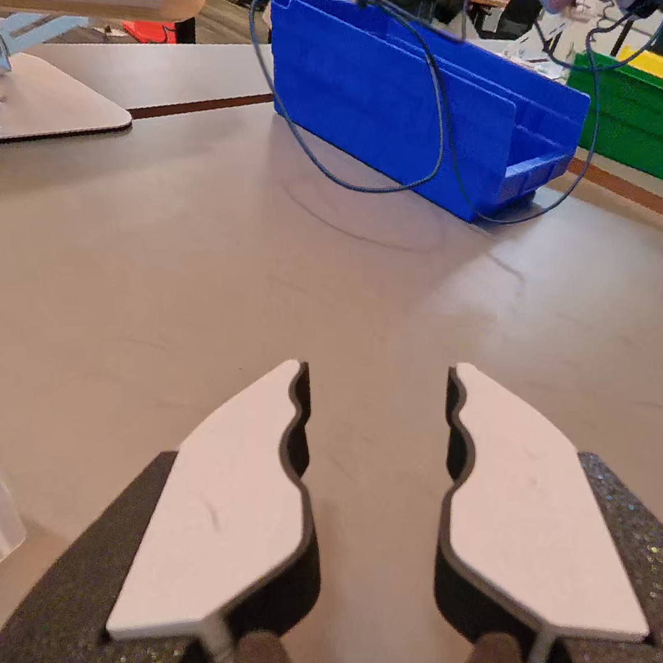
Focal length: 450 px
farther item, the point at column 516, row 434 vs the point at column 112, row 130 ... the point at column 112, row 130
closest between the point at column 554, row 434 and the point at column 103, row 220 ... the point at column 554, row 434
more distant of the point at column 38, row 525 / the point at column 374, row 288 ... the point at column 374, row 288
